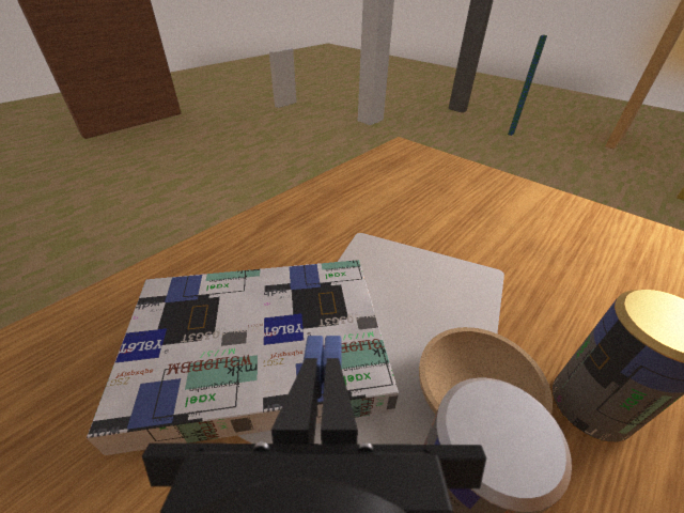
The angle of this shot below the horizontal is 40°.
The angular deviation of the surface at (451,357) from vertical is 56°.
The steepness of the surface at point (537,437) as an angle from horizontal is 0°.
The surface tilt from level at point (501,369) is 34°.
